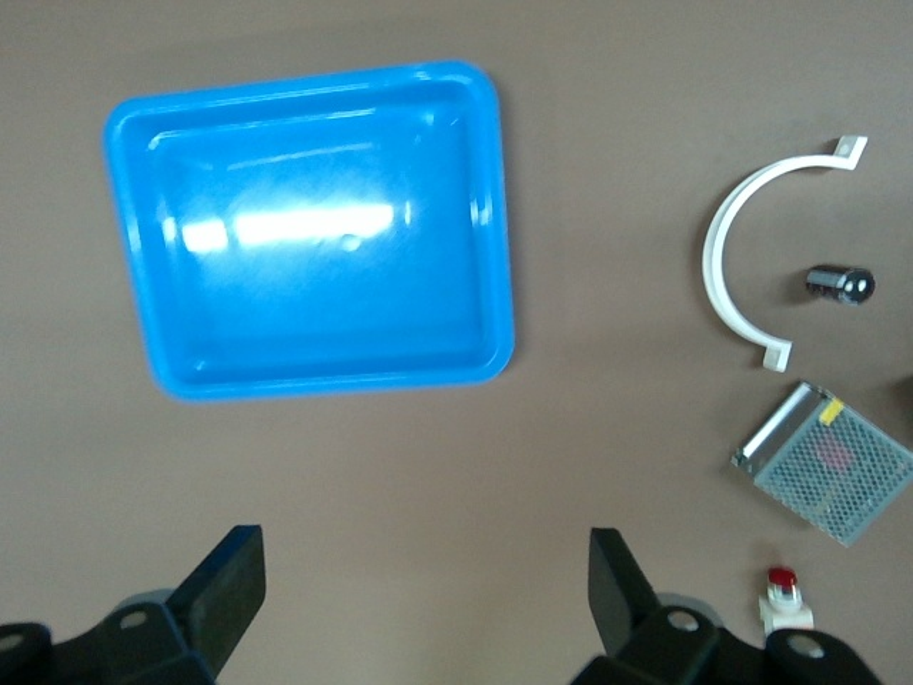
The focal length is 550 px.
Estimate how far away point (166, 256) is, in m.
0.506
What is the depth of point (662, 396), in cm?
51.4
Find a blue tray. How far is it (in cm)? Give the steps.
Location: (315, 221)
Edges: (126, 252), (506, 217)
Apparent size = √((506 − 126)² + (252 − 217)²) = 382 px
Actual size ≈ 33.7 cm
Depth = focal length × actual size ÷ apparent size = 550 × 33.7 ÷ 382 = 48.5 cm
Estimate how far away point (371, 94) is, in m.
0.451
